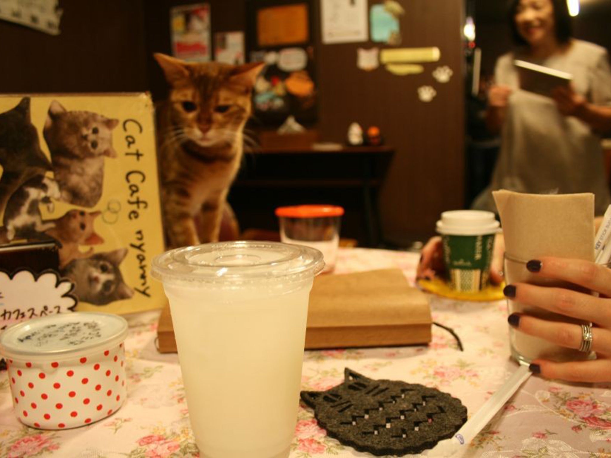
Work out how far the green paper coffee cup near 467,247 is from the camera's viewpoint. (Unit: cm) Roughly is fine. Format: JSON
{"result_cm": 85}
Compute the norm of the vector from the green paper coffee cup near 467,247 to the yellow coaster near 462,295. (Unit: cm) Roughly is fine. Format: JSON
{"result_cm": 6}
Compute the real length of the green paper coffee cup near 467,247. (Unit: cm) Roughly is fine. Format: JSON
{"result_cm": 9}
